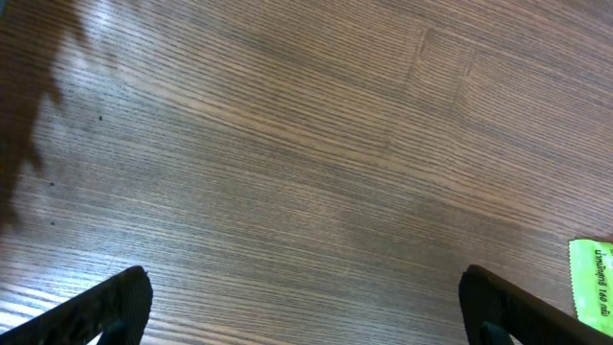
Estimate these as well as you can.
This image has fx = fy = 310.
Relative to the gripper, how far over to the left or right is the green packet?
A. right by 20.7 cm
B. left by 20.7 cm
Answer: A
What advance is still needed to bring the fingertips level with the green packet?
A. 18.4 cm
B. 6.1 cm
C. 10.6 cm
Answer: C
